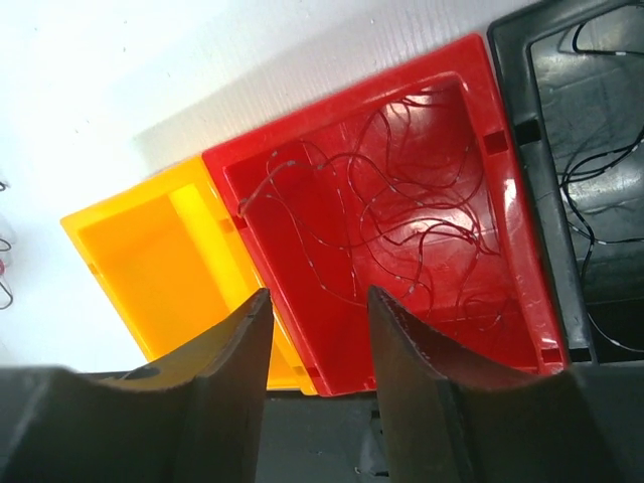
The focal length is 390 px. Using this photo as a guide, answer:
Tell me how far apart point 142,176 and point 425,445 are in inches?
11.34

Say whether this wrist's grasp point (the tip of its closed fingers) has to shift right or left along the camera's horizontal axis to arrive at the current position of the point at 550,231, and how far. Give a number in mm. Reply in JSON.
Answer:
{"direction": "right", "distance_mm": 79}

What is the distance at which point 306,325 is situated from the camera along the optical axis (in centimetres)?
20.0

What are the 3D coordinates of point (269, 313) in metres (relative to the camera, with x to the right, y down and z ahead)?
(-0.019, 0.023, 0.136)

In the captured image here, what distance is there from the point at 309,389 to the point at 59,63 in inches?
11.14

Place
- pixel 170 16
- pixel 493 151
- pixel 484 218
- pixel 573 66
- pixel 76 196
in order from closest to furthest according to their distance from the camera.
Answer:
pixel 493 151 → pixel 573 66 → pixel 484 218 → pixel 170 16 → pixel 76 196

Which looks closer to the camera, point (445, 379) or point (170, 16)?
point (445, 379)

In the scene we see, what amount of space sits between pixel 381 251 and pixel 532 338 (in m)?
0.10

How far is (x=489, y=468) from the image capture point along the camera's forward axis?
51 millimetres

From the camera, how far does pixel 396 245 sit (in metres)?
0.23

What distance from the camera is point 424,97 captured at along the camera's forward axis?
0.19 metres

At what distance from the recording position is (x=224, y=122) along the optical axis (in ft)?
0.82

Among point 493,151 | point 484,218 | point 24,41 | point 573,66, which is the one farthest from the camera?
point 24,41

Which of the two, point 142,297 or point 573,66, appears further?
point 142,297

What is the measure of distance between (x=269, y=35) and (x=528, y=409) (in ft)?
0.74

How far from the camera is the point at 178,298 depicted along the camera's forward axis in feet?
0.92

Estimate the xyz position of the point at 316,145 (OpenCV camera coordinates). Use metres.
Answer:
(-0.004, -0.057, 0.222)

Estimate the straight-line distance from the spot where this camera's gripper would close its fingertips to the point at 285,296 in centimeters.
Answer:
4.6

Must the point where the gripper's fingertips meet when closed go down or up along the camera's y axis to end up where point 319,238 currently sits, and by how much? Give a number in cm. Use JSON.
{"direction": "up", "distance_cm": 2.2}

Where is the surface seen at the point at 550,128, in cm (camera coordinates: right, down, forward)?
(10.7, -5.6, 18.3)

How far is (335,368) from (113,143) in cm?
23.2

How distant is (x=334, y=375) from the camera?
8.32 inches

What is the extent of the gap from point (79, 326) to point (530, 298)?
0.45 m

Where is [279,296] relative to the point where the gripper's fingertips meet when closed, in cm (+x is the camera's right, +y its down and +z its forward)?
(-2.0, 0.7, 4.2)

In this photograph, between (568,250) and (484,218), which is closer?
(568,250)

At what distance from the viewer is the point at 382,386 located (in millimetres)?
117

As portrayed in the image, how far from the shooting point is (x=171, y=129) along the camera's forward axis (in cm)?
26.7
